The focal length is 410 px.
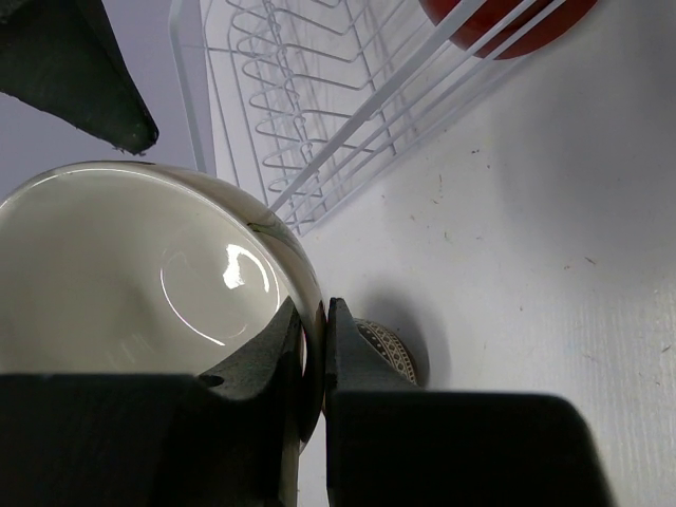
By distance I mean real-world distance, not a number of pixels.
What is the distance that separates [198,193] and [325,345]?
56 millimetres

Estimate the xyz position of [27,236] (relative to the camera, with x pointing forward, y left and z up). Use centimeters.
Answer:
(13.2, 10.0, 0.7)

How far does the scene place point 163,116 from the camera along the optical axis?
67.4 cm

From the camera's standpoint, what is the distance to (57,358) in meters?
0.151

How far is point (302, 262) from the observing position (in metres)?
0.125

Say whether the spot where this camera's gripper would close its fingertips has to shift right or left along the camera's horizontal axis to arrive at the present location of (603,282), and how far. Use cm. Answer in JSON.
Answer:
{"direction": "right", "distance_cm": 16.1}

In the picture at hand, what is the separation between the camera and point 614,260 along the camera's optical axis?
23.3 centimetres

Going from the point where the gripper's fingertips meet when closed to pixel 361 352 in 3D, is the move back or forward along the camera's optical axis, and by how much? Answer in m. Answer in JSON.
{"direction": "back", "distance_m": 0.057}

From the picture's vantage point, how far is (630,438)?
234mm

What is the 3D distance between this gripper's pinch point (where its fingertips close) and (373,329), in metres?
0.200

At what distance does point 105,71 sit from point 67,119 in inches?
1.16

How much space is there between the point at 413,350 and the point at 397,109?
8.33 inches

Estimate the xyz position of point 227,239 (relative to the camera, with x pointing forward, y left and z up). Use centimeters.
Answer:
(15.7, 4.1, 0.6)

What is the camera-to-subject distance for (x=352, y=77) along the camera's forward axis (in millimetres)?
403

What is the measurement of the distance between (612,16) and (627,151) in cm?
7.4

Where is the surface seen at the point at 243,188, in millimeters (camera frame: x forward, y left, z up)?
(629, 142, 103)

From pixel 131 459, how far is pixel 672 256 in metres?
0.261

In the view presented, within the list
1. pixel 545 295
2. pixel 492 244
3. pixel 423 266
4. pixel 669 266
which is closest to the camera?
pixel 669 266

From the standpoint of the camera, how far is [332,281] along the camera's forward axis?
0.461 m

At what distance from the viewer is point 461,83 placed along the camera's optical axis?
30.1 cm

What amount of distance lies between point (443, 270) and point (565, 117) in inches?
5.48

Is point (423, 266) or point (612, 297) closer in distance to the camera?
point (612, 297)

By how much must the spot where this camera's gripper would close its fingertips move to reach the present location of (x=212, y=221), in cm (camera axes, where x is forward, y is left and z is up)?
(0.3, 4.0, 3.1)

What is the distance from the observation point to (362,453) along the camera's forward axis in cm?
3.1

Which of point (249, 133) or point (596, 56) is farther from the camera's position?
point (249, 133)

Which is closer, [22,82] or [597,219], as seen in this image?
[22,82]

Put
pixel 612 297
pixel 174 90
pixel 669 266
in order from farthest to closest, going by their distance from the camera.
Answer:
pixel 174 90 → pixel 612 297 → pixel 669 266
